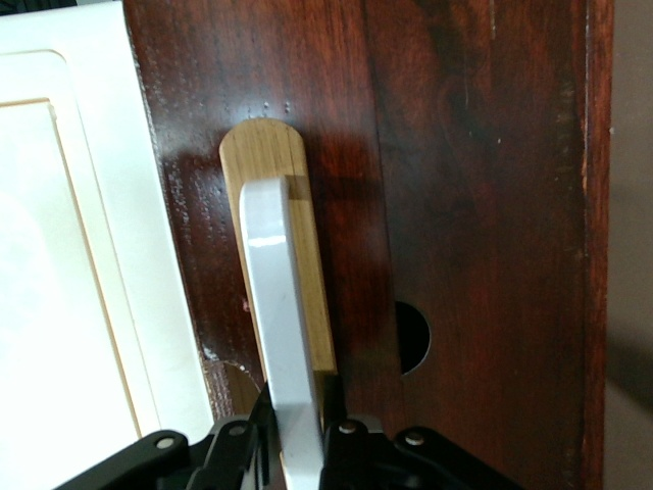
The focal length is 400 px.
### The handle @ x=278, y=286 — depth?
11.5cm

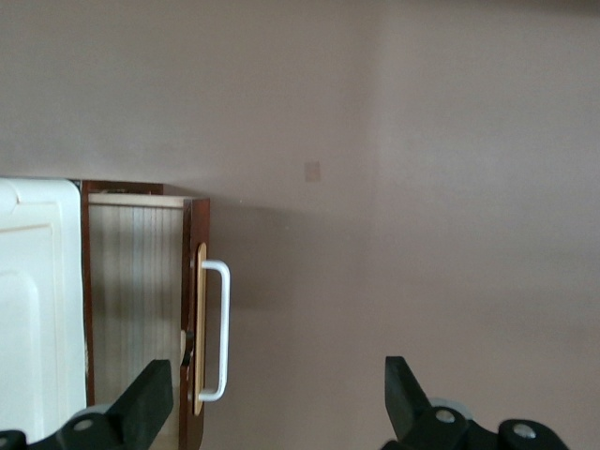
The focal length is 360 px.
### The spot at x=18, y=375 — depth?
28.7cm

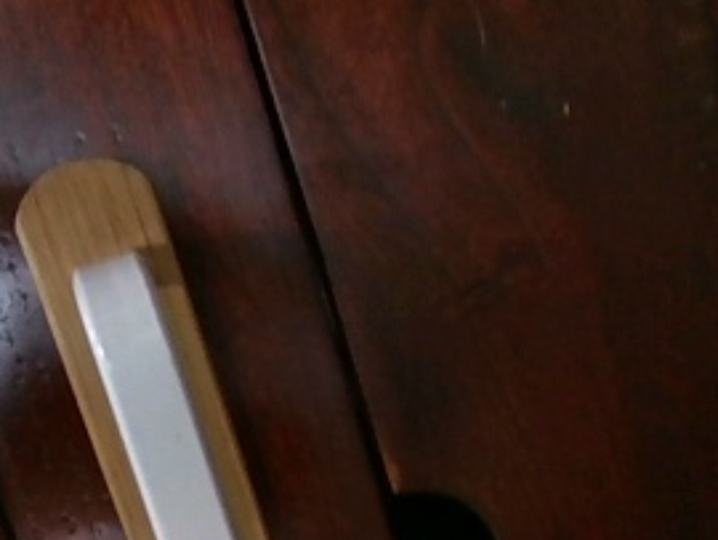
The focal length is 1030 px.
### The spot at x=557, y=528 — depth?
23.8cm

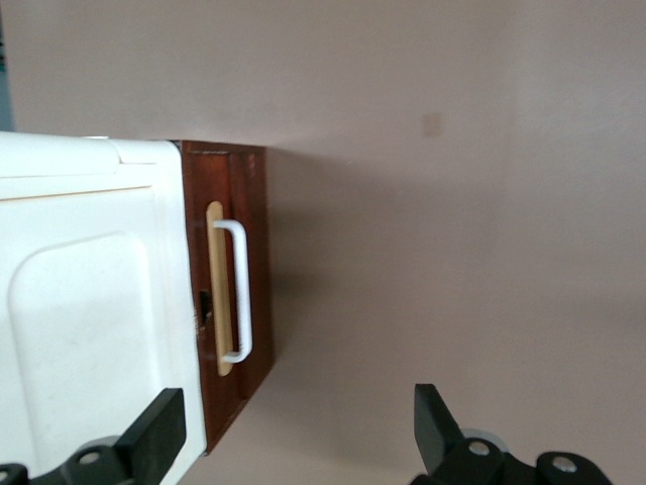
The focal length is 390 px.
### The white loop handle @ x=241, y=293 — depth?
44.2cm

